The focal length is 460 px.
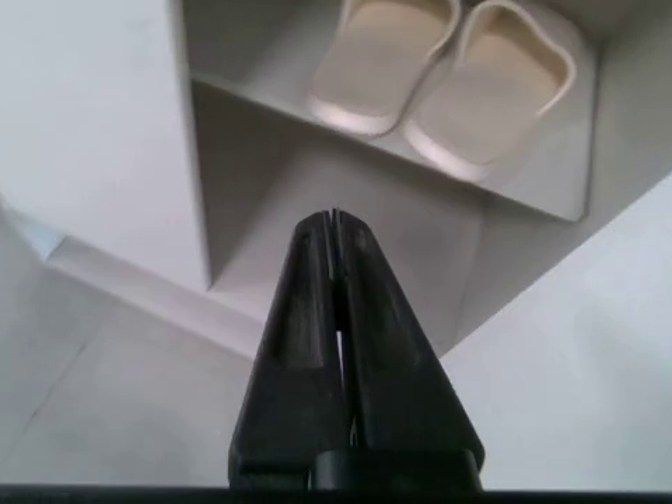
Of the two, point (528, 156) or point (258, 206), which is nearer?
point (528, 156)

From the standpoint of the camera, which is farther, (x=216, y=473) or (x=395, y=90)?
(x=216, y=473)

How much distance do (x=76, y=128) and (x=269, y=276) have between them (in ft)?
0.894

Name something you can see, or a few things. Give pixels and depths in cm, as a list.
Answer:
- cream slippers (441, 70): 37.5 cm

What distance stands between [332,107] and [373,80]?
0.041 m

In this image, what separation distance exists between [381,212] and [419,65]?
0.249 meters

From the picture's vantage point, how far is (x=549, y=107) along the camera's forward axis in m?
0.354

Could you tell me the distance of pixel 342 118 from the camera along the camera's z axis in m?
0.342

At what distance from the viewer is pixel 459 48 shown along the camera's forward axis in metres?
0.370

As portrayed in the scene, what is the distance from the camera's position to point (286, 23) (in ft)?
1.219

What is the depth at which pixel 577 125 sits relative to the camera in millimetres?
360

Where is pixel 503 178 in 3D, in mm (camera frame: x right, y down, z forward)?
(119, -53, 338)

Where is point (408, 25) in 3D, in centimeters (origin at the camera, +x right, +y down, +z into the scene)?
(5.9, -18.6, 38.2)

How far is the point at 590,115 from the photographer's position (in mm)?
368

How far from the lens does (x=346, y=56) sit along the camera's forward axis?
36.0 cm

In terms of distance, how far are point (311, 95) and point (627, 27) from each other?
284 millimetres

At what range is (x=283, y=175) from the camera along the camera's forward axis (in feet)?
1.953
